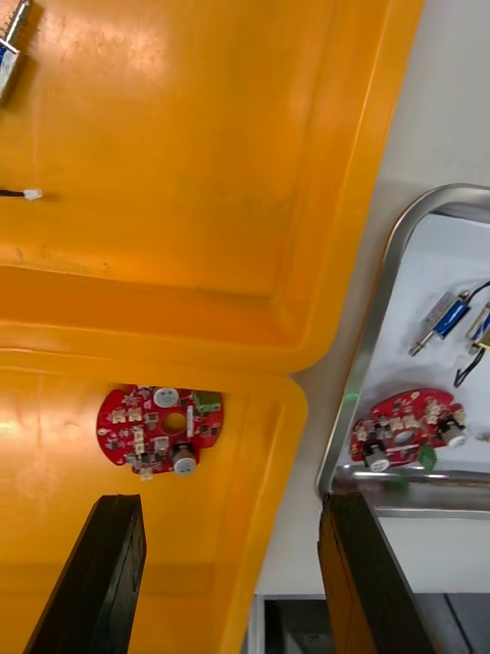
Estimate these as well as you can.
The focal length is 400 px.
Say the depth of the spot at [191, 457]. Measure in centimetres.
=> ~29 centimetres
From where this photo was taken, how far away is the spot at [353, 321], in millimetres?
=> ~289 millimetres
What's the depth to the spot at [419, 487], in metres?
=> ~0.34 metres
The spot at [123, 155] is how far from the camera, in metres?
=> ~0.23 metres
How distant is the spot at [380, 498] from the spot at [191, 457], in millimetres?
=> ~162 millimetres
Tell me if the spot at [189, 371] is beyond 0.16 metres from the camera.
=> yes
